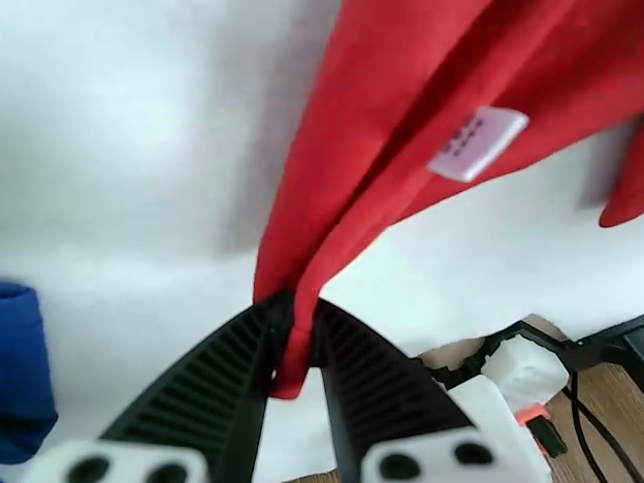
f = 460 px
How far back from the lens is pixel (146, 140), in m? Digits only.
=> 0.112
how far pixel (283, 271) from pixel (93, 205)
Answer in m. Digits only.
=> 0.052
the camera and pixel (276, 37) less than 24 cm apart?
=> Yes.
